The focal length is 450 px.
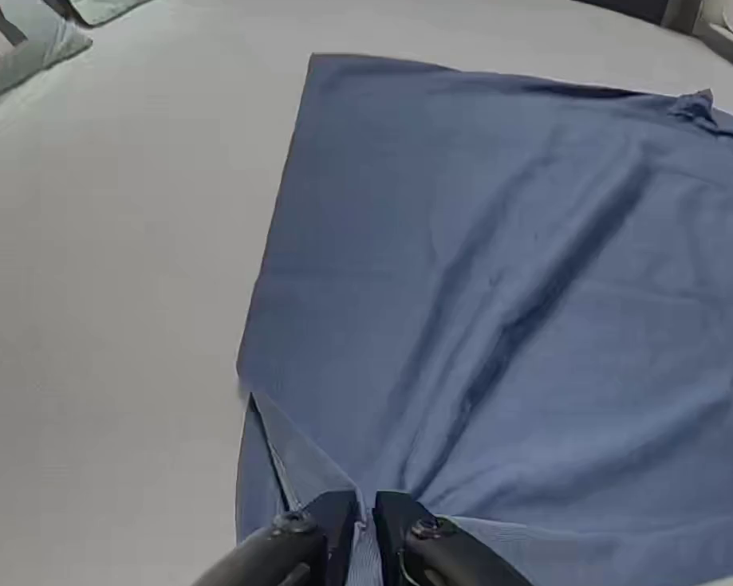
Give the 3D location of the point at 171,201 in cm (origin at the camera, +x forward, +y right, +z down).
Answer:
(26.6, -12.3, -5.8)

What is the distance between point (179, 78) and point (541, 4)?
0.856 metres

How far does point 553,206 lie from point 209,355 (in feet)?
0.718

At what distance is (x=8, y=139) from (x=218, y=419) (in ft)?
1.258

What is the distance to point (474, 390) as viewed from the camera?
182 mm

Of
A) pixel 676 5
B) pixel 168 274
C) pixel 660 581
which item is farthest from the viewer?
pixel 676 5

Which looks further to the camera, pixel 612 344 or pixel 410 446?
pixel 612 344

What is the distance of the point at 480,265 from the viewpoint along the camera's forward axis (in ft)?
0.755

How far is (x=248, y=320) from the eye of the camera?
0.207 metres

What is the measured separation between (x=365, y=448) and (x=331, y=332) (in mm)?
58

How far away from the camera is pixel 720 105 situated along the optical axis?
0.529m

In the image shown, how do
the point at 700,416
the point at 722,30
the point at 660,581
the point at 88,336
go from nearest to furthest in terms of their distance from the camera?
the point at 660,581 < the point at 700,416 < the point at 88,336 < the point at 722,30

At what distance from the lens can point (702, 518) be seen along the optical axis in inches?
5.62

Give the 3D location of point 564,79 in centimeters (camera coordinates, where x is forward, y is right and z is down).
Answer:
(45.9, 22.8, -25.1)

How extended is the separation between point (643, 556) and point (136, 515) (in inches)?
7.77

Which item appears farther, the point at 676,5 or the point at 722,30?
the point at 676,5

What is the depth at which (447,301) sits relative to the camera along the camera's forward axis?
214 millimetres

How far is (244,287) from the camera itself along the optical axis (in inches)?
8.72

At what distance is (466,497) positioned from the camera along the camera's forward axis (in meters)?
0.151

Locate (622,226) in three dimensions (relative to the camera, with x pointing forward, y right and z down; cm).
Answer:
(26.3, 16.6, -4.4)

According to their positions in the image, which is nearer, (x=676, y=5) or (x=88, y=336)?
(x=88, y=336)

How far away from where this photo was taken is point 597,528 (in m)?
0.144

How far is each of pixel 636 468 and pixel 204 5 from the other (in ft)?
2.786
